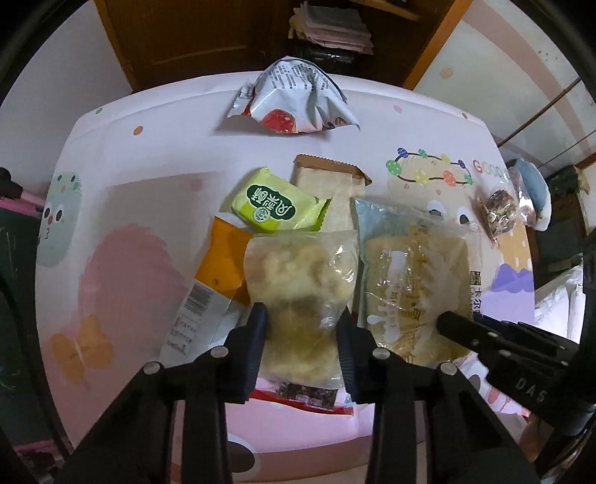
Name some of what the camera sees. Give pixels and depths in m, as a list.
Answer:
- brown paper-like packet [332, 182]: 0.170 m
- green packet [278, 205]: 0.148 m
- cartoon-printed tablecloth [123, 231]: 0.156 m
- orange-and-white packet [212, 294]: 0.138 m
- red packet [302, 400]: 0.126 m
- crumpled white-and-red bag [298, 99]: 0.145 m

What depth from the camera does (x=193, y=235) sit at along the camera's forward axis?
0.534 ft

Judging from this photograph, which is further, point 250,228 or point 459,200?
point 459,200

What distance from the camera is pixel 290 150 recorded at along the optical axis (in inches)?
7.30

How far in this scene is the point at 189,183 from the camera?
0.558ft

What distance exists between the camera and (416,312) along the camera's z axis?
13.9 centimetres

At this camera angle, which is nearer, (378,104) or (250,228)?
(250,228)

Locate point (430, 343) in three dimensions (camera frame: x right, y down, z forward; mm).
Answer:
(97, 66, 137)

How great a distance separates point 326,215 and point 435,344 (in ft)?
0.418

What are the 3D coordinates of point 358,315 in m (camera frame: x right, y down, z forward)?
(0.040, 0.041, 0.142)

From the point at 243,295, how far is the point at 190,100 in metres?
0.212

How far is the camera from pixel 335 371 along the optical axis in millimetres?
110

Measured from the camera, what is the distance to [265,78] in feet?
0.451

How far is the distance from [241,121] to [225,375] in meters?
0.206

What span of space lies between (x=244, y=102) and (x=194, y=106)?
8.5 centimetres

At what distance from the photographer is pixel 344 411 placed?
0.415 ft

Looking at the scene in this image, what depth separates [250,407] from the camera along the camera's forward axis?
0.467 feet

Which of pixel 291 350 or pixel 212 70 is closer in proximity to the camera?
pixel 291 350
